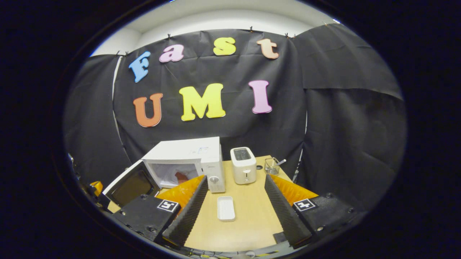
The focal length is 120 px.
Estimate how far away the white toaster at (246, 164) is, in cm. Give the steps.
Actual size ≈ 11.9 cm
Edge pixels: (233, 166), (255, 163)
Size in pixels = sqrt((255 - 233)^2 + (166 - 163)^2) = 22 px
Depth = focal length * actual size / size in pixels = 120 * 11.9 / 22 = 64.9 cm
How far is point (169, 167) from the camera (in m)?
0.67
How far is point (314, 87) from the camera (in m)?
0.72
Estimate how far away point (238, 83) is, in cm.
85.3
